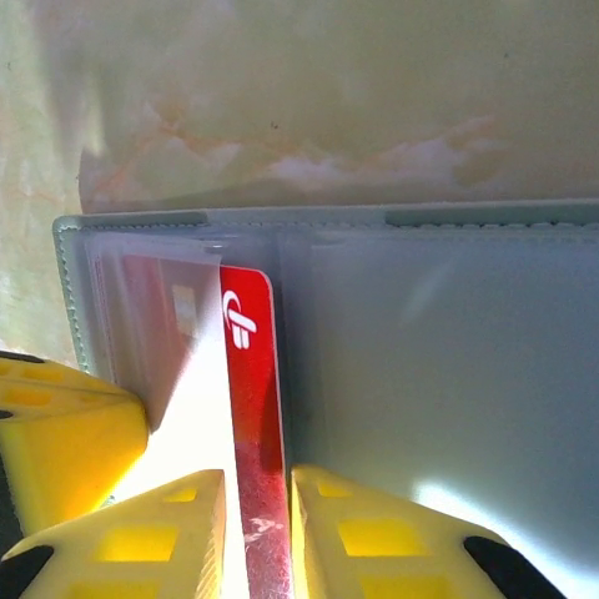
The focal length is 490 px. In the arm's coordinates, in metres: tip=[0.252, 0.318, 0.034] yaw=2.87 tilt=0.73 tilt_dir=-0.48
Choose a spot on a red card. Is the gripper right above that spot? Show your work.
Red card: at (251, 374)
Going straight down, the gripper lands at: (307, 450)
Gap right in the image ≈ -0.010 m
Gap up in the image ≈ 0.018 m
Image right, in the arm's axes = (cos(yaw), sin(yaw)) = (cos(2.87), sin(2.87)) = (-0.963, 0.268)
Image up, in the arm's axes = (-sin(yaw), cos(yaw)) = (-0.268, -0.963)
Move = gap right × image right + gap up × image up = -0.010 × (-0.963, 0.268) + 0.018 × (-0.268, -0.963) = (0.005, -0.020) m
New position = tip + move = (0.252, 0.318) + (0.005, -0.020) = (0.257, 0.298) m
Length of the move = √(0.005² + (-0.020)²) = 0.021 m
Lined up (within 0.02 m)? 0.021 ≥ 0.02, so no
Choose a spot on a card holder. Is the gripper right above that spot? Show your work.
Card holder: at (444, 362)
Going straight down, the gripper lands at: (307, 450)
Gap right in the image ≈ 0.027 m
Gap up in the image ≈ 0.027 m
Image right, in the arm's axes = (cos(yaw), sin(yaw)) = (cos(2.87), sin(2.87)) = (-0.963, 0.268)
Image up, in the arm's axes = (-sin(yaw), cos(yaw)) = (-0.268, -0.963)
Move = gap right × image right + gap up × image up = 0.027 × (-0.963, 0.268) + 0.027 × (-0.268, -0.963) = (-0.033, -0.019) m
New position = tip + move = (0.252, 0.318) + (-0.033, -0.019) = (0.219, 0.299) m
Length of the move = √((-0.033)² + (-0.019)²) = 0.038 m
Lined up (within 0.02 m)? 0.038 ≥ 0.02, so no
